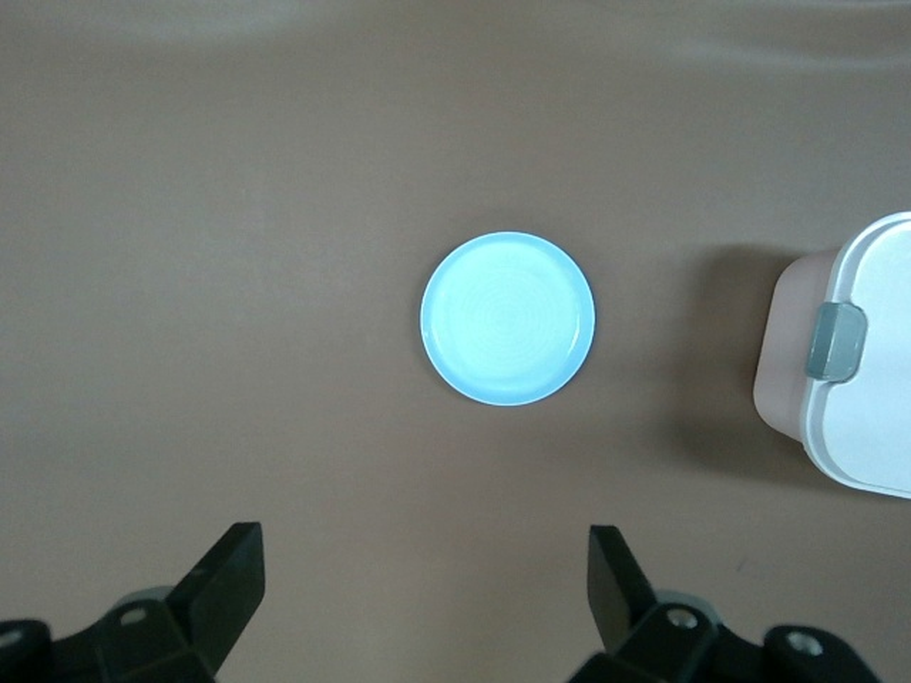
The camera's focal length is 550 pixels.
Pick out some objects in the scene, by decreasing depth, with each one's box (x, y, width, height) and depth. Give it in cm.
1. light blue plate: [420, 232, 175, 174], 60.4 cm
2. white plastic container: [754, 212, 157, 286], 45.6 cm

